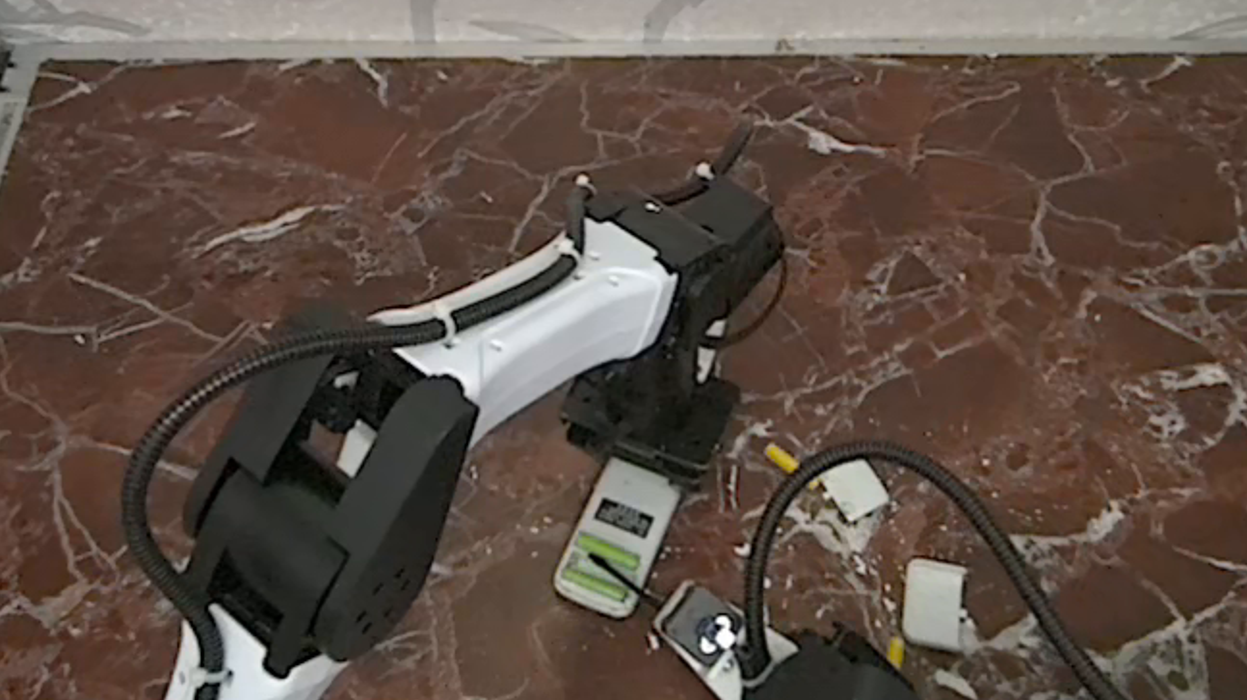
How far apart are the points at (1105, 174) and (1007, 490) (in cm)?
31.9
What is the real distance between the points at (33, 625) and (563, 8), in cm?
65.1
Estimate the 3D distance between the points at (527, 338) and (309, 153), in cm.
58.3
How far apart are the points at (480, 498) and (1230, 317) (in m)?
0.580
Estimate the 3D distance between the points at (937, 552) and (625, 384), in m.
0.270
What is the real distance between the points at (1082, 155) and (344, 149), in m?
0.615
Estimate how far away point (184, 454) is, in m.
0.998
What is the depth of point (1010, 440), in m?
1.009
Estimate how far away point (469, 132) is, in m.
1.199
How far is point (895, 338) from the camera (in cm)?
106.4
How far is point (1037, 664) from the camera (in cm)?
90.5
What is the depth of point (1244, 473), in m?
0.993
